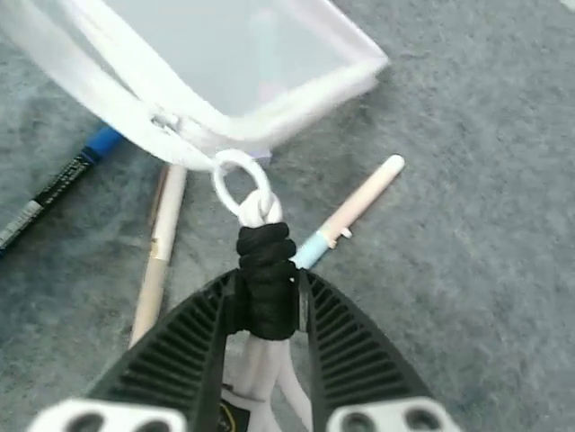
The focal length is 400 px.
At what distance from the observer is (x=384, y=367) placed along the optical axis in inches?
3.56

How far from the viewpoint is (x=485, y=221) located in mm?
268

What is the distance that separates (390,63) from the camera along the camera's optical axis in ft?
0.964

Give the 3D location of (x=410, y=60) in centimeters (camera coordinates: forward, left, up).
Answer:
(29.8, -8.4, 11.4)

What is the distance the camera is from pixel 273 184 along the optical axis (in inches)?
9.89

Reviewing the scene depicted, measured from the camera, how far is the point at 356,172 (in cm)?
26.3

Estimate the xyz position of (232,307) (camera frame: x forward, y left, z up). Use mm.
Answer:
(118, 19, -26)

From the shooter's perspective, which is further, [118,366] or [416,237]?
[416,237]

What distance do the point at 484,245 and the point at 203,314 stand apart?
213mm

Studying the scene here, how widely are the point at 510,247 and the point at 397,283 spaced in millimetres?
84

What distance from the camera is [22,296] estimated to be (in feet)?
0.691

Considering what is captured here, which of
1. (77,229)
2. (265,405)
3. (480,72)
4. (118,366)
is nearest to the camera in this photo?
(118,366)

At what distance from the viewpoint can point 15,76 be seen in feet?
0.808

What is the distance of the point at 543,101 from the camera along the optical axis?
308 millimetres

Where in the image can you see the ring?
(240, 175)

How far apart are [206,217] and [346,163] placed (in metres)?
0.096
